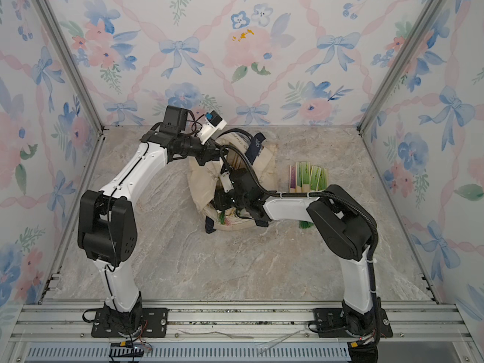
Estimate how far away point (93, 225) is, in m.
0.50
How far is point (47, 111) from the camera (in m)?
0.91
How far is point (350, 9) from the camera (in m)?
0.89
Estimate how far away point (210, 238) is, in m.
0.91
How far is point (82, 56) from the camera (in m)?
1.01
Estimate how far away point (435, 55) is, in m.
0.87
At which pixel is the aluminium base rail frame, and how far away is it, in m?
(198, 332), 0.747 m
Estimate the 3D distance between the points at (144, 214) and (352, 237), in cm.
67.9
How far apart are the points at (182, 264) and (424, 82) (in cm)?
100.5
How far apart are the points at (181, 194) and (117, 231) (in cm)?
53.7
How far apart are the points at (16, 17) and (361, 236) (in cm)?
102.1
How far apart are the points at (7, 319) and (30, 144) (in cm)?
47.0
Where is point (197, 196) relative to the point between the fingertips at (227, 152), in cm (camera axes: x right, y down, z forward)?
-9.6, 14.6, 6.2
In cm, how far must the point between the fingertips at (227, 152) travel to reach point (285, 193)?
23.1
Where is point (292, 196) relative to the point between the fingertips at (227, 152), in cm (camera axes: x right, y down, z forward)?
14.8, 10.8, -17.8
